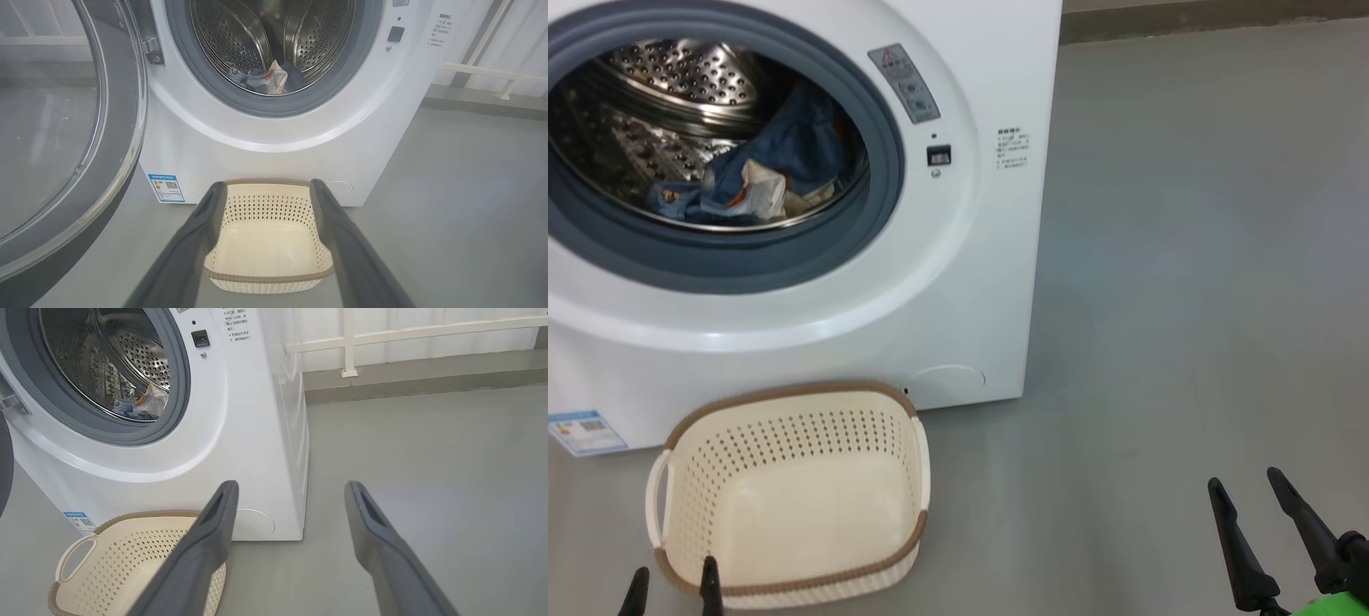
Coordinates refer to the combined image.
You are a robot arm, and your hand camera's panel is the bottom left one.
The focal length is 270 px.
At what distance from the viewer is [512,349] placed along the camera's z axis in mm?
1058

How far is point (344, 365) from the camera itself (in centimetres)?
109.0

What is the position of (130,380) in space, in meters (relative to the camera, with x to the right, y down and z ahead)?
(-0.387, -0.221, 0.718)

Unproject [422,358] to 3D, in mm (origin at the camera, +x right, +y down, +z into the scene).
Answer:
(652, -454, 1116)

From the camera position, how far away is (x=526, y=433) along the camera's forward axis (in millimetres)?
752

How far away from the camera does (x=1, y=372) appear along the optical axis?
0.44 meters

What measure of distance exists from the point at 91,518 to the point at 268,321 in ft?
1.96

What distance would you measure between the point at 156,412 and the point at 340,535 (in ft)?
1.55

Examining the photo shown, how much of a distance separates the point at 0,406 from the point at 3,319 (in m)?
0.15

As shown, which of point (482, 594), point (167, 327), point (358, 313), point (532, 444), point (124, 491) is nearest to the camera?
point (167, 327)

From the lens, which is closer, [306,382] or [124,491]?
[124,491]

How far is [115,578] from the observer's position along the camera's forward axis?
1.907 feet

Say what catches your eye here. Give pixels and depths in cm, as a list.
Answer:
- basket (142,518): 57.7 cm
- white railing (426,331): 98.1 cm

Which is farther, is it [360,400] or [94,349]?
[360,400]

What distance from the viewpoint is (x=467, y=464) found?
697 millimetres

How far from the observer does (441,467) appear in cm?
71.1

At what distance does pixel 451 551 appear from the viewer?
1.692 ft

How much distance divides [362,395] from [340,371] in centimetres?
14.9
